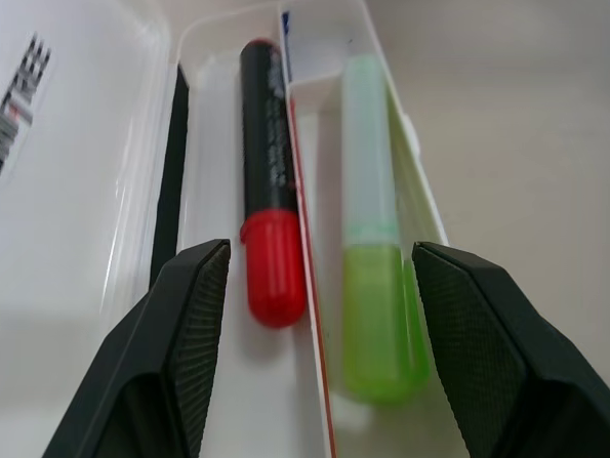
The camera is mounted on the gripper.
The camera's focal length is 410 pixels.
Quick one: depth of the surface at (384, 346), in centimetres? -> 10
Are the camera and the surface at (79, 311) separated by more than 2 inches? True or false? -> true
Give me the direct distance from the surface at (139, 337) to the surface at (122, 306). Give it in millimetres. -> 60
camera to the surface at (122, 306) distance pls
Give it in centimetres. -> 11
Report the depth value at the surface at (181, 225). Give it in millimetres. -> 144
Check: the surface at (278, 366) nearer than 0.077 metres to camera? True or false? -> false
